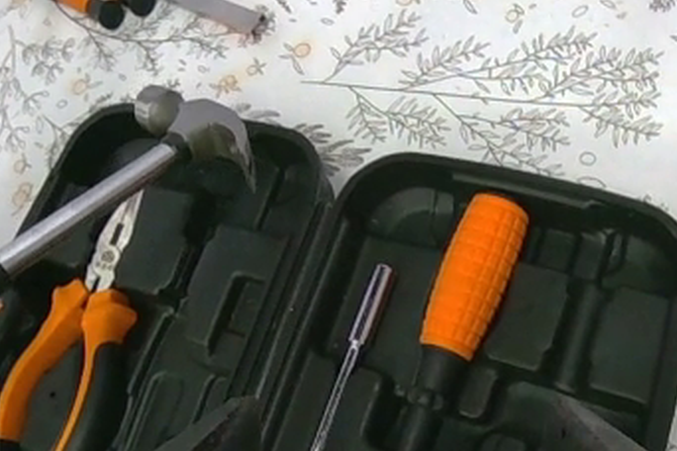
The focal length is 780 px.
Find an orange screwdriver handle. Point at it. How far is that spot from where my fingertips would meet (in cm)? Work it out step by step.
Where the fingertips would meet: pixel (399, 418), depth ≈ 14.9 cm
Orange screwdriver handle: pixel (472, 277), depth ≈ 28.7 cm
Ahead = object depth - fingertip depth = 28.7 - 14.9 = 13.8 cm
Right of the fingertips ≈ 2.6 cm
Down from the fingertips ≈ -3.5 cm
Straight-line distance = √(ahead² + right² + down²) = √(13.8² + 2.6² + (-3.5)²) = 14.5 cm
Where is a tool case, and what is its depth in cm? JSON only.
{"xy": [244, 281], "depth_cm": 32.7}
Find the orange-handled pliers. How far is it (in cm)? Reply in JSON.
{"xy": [90, 311], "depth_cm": 34.2}
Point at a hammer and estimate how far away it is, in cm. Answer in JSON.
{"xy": [204, 129], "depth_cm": 29.8}
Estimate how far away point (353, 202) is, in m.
0.31
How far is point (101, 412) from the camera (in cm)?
33.3
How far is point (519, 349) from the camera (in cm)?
28.1
